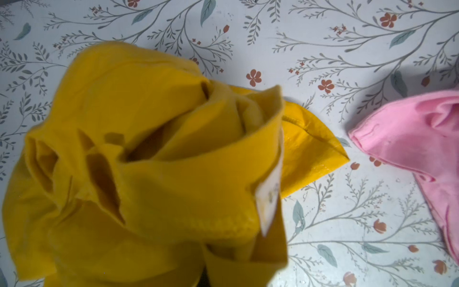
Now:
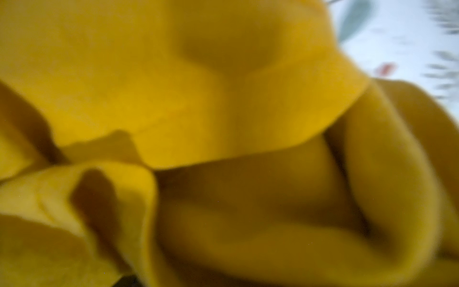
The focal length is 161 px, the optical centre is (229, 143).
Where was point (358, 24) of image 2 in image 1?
[207, 11]
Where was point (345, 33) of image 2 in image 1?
[202, 15]
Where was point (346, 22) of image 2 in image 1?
[201, 11]
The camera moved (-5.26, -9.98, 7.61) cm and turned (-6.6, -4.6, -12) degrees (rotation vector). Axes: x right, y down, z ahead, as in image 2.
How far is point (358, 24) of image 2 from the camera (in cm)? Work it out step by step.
Same point in image 1: (207, 11)
Lens distortion: small, but non-square pixels can throw off triangulation
Estimated depth ~ 9.1 cm
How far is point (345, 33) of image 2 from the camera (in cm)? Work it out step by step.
Same point in image 1: (202, 15)
Lens distortion: small, but non-square pixels can throw off triangulation
Estimated depth ~ 9.2 cm
